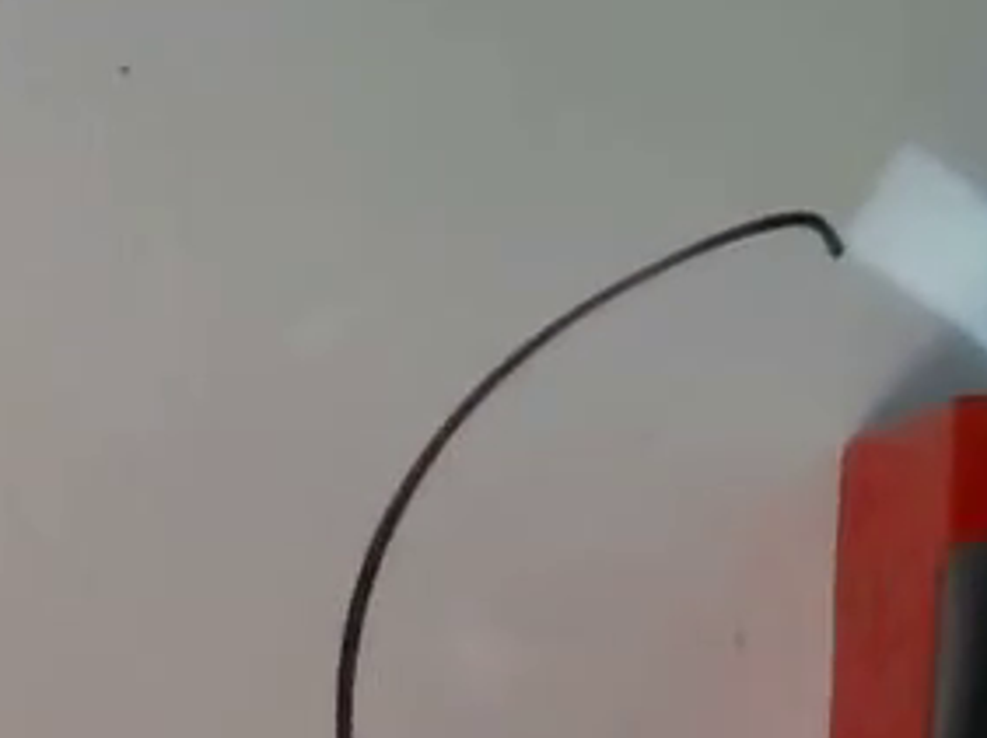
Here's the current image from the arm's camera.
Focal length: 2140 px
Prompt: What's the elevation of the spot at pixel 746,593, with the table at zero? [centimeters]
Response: Its height is 0.0 centimetres.

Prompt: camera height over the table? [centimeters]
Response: It's 21.7 centimetres up.

